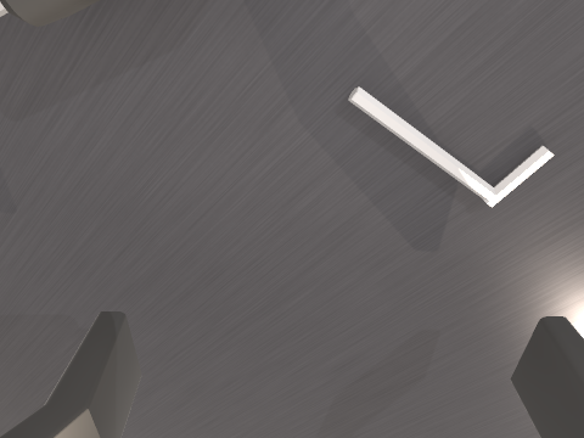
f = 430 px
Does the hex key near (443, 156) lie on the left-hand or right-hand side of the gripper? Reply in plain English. With respect to the fingers, the hex key near (443, 156) is located on the right.
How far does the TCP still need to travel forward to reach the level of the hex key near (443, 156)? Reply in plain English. For the fingertips to be even with the hex key near (443, 156), the arm must advance 1.7 centimeters.
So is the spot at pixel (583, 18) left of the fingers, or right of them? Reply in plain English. To line up with the spot at pixel (583, 18), the gripper must shift right.
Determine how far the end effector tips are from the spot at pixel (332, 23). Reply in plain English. From the fingertips, the distance to the spot at pixel (332, 23) comes to 7.1 centimeters.
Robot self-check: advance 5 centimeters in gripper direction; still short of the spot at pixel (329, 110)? No
